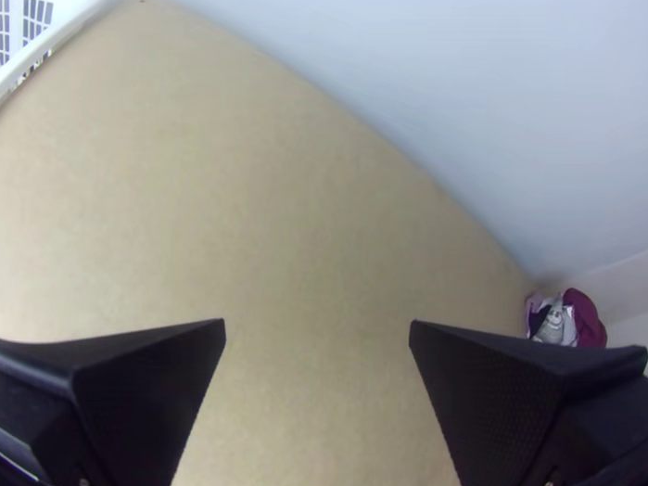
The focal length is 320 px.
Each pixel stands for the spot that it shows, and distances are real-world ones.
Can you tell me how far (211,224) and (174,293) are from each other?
0.07 meters

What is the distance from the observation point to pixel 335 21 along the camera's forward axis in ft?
1.40

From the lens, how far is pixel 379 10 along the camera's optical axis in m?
0.40

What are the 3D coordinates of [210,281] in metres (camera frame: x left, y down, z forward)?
(0.092, 0.031, 0.249)

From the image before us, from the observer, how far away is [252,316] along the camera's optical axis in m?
0.26

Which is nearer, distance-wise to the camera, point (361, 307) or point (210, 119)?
point (210, 119)

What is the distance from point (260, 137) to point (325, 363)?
0.803ft

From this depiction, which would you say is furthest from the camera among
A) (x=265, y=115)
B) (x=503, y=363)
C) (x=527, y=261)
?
(x=527, y=261)

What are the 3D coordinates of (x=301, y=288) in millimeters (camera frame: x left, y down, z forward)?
(21, 44, 304)

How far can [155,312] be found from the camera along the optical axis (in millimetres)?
212

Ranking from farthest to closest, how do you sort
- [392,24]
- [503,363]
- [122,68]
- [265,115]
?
[392,24]
[265,115]
[122,68]
[503,363]

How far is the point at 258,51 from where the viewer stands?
38.3 centimetres

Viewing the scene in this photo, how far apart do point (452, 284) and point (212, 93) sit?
0.45 m

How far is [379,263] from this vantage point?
0.39m

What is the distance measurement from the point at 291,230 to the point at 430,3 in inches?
16.20

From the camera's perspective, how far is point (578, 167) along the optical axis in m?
0.56

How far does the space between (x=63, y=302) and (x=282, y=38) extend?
0.50 meters

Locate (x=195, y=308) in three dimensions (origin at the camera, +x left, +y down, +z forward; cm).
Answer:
(10.1, 5.1, 23.3)

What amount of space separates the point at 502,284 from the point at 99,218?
751 millimetres

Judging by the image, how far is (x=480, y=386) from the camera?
0.07 metres

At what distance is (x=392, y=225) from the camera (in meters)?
0.43

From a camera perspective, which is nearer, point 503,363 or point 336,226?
point 503,363

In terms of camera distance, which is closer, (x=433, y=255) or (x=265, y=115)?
(x=265, y=115)
